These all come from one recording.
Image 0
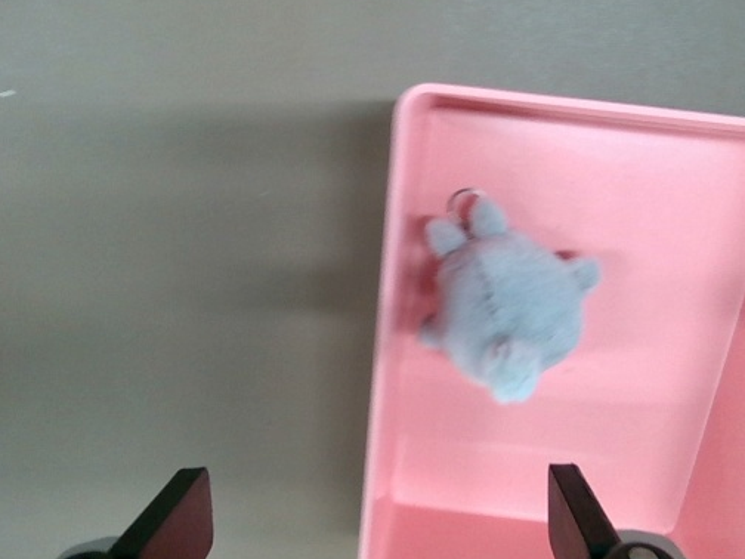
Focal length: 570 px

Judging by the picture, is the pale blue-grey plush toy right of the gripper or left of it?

right

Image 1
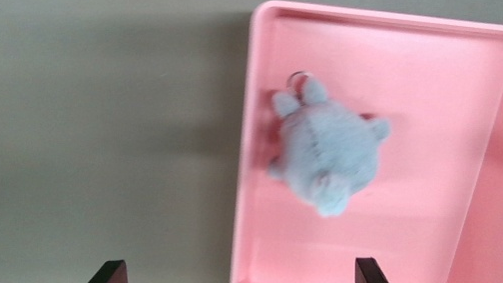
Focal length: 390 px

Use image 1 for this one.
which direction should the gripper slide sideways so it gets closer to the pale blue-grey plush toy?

right

